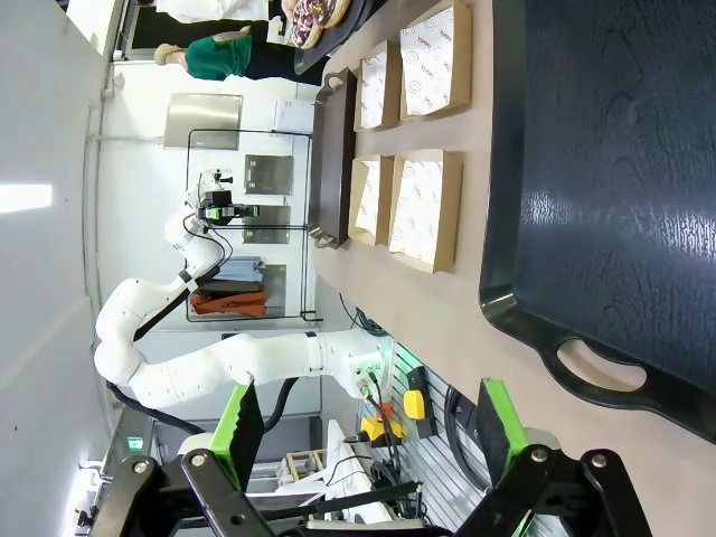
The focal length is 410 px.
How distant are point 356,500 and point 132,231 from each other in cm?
389.7

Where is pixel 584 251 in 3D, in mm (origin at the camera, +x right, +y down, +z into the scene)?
(171, -21, 282)

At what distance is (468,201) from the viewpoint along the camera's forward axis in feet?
1.428

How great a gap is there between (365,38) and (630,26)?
0.624m

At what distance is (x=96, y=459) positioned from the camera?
3012 millimetres

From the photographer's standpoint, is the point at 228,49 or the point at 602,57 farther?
the point at 228,49

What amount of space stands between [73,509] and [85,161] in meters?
3.053

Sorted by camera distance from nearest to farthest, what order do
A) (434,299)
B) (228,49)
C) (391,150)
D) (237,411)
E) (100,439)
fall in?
(237,411)
(434,299)
(391,150)
(228,49)
(100,439)

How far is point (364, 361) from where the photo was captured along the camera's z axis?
97.9 centimetres

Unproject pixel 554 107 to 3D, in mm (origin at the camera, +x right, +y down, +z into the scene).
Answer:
(162, -144, 299)

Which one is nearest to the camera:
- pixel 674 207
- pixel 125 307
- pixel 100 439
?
pixel 674 207

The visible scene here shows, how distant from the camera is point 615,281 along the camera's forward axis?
0.253m

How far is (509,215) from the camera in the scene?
13.93 inches

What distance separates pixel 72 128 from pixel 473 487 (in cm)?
375.4

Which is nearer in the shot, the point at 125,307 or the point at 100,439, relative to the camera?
the point at 125,307

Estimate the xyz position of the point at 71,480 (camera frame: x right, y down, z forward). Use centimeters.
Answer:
(-235.4, 163.3, 236.8)

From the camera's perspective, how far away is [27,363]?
6.645ft

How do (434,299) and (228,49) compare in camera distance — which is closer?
(434,299)

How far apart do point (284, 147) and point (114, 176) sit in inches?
71.20

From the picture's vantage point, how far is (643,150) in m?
0.221

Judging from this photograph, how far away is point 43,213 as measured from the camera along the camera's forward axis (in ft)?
7.590

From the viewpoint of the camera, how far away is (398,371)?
896mm

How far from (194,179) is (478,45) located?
12.835ft
